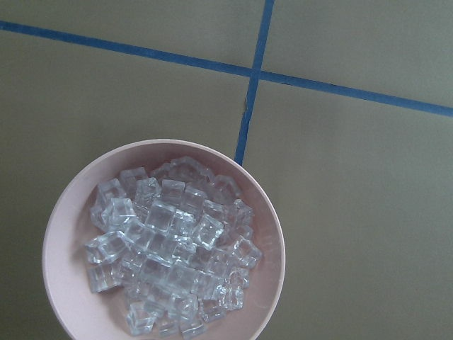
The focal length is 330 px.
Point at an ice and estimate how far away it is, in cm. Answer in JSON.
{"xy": [208, 230], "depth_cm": 31.0}
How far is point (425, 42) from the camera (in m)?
0.374
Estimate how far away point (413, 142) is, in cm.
37.3
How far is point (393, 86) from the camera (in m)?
0.373
